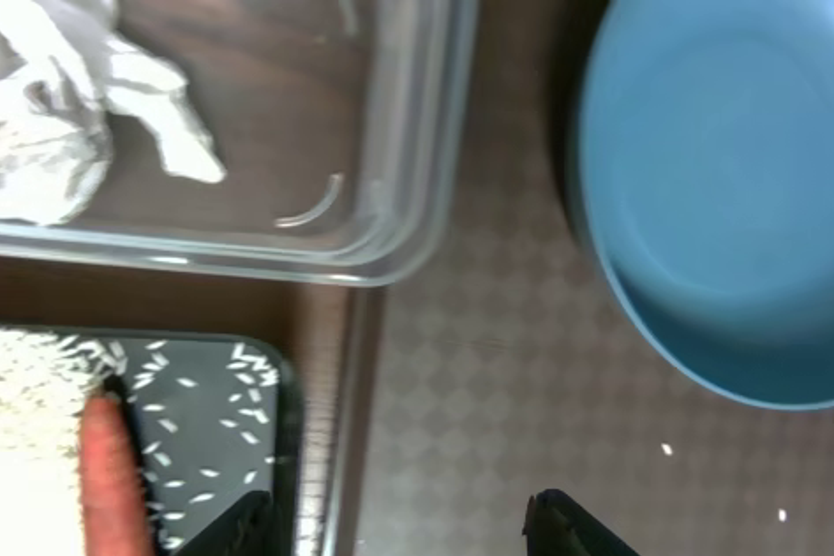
**Question:** Swinging the camera right or left would put the pale blue bowl at (766,161) farther from the centre of view. Which is it?
**Answer:** left

**Question:** Would a gripper starting at the right edge of the image have less or more risk of hitting the orange carrot at (119,540) than one at the left edge?
**Answer:** less

**Question:** If this photo were printed mirror-reversed across a two-page spread, which page would the orange carrot at (119,540) be on, right or left?
**Answer:** right

